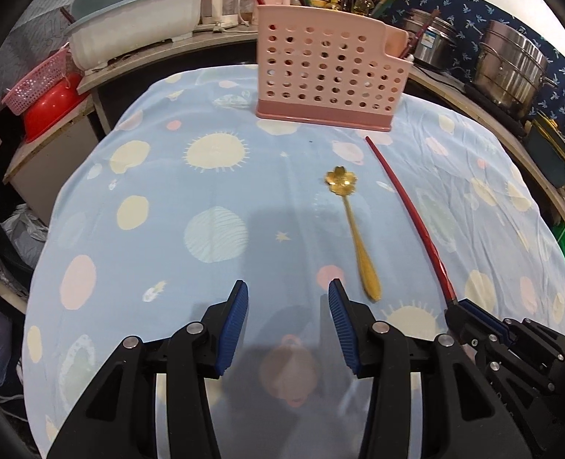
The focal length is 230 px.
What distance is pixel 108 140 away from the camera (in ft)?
0.732

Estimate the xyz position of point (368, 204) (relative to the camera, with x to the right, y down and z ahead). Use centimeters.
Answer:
(7.5, -2.1, 18.8)

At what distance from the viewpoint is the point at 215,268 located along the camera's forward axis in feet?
0.487

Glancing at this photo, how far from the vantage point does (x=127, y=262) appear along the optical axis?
0.142 meters

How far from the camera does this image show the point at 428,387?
0.054m

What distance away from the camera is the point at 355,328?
0.080 m

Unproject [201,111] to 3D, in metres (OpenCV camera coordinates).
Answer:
(-0.111, -0.158, 0.263)

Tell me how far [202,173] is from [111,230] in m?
0.100

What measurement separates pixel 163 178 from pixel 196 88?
0.663 ft

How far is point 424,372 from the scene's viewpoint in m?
0.062

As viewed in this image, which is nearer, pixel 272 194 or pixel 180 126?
pixel 272 194

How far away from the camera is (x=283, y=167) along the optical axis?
0.207 m

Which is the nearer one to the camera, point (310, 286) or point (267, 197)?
point (310, 286)

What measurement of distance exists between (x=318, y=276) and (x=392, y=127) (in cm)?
25.4

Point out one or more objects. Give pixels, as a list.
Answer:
- pink basket (34,84)
- red bowl (47,111)

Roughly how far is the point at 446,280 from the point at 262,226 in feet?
0.516

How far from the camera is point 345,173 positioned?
0.637 ft
